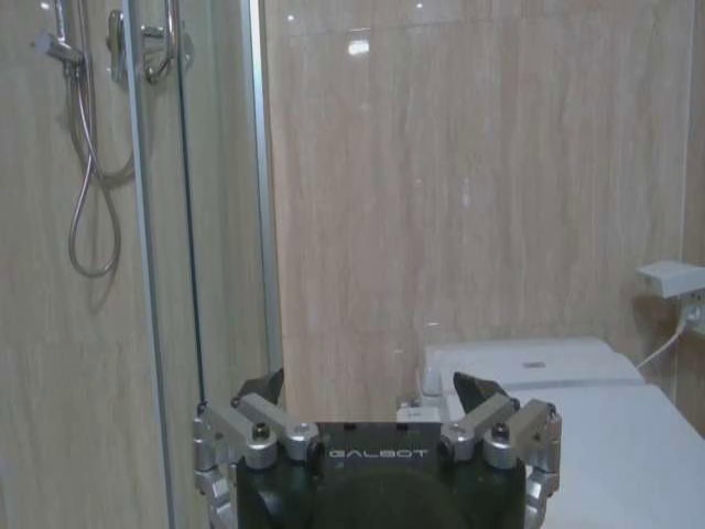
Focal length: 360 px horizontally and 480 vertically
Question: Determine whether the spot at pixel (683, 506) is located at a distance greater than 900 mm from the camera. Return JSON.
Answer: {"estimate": false}

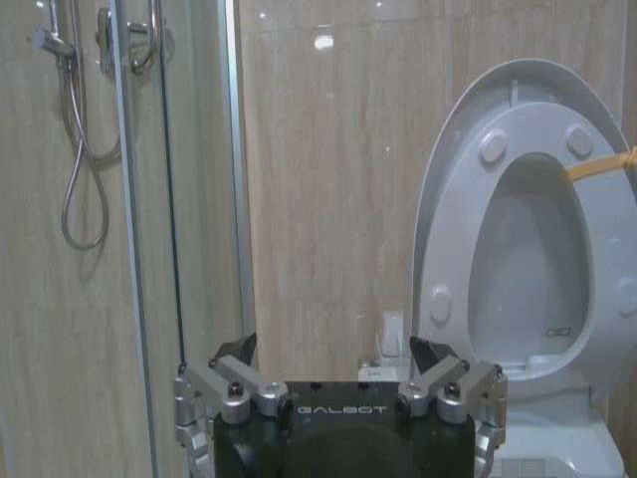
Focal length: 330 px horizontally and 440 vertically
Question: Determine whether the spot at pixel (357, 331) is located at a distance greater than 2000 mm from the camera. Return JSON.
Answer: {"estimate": false}

